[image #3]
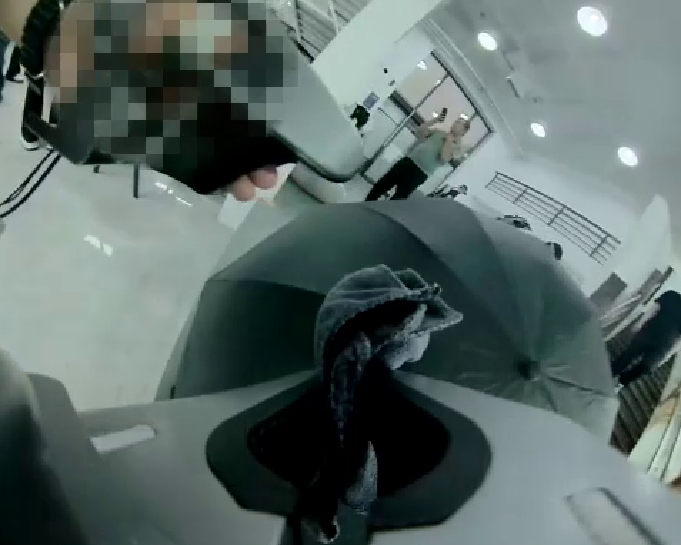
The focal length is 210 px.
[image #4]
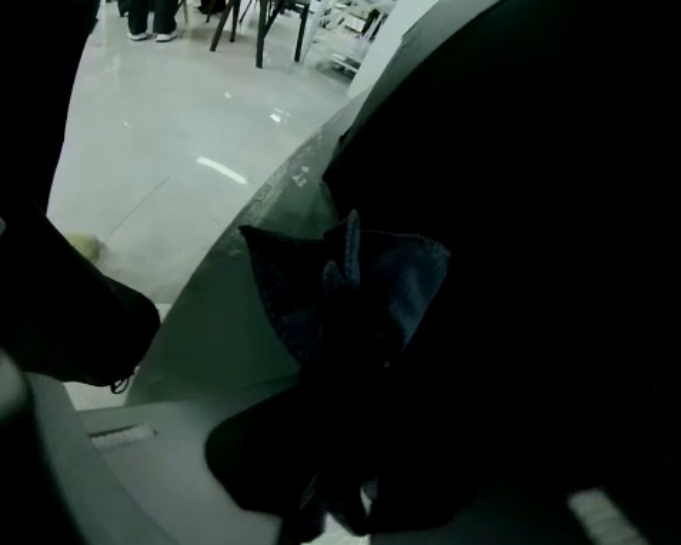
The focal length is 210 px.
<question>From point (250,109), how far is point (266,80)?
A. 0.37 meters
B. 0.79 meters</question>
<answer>A</answer>
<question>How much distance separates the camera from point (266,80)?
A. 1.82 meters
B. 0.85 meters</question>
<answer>B</answer>
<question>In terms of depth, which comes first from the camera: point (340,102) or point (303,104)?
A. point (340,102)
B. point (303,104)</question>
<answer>B</answer>
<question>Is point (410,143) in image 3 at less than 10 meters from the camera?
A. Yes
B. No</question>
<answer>A</answer>
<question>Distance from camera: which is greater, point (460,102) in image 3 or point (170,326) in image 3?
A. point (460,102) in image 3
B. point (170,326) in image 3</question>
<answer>A</answer>
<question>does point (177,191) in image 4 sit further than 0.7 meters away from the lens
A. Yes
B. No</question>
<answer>B</answer>
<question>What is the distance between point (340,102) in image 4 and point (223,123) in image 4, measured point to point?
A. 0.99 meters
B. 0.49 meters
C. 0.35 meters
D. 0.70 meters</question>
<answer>D</answer>
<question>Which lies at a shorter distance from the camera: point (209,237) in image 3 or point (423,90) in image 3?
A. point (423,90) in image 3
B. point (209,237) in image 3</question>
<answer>B</answer>
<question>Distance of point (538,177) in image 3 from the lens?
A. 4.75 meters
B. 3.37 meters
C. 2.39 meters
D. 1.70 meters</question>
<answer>A</answer>
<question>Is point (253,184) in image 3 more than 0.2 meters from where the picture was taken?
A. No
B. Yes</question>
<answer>A</answer>
